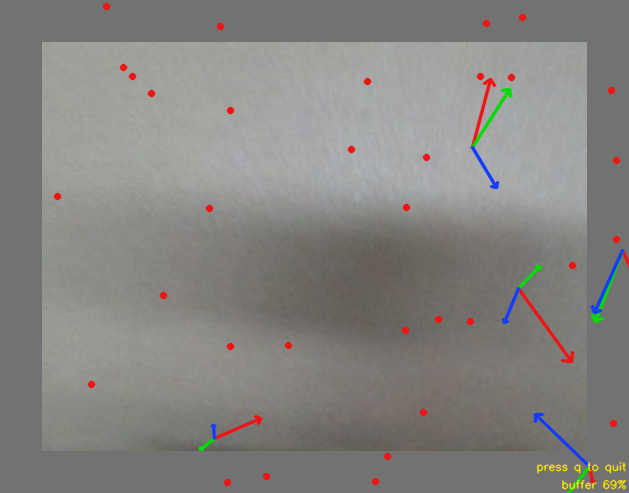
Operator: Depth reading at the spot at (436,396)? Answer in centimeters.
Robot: 21.1 cm
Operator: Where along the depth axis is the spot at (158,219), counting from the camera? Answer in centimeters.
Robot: 21.8 cm
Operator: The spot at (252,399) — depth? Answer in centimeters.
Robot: 21.7 cm
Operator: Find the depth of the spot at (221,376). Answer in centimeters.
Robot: 21.8 cm
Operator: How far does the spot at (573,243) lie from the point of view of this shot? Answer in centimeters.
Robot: 20.5 cm
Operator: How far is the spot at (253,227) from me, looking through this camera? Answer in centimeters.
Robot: 21.5 cm
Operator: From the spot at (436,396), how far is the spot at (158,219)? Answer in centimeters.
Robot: 9.0 cm
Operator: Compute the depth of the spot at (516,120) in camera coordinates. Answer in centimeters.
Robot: 20.5 cm
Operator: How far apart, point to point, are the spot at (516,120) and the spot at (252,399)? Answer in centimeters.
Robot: 10.4 cm
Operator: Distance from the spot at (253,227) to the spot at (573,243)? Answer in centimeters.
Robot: 8.6 cm
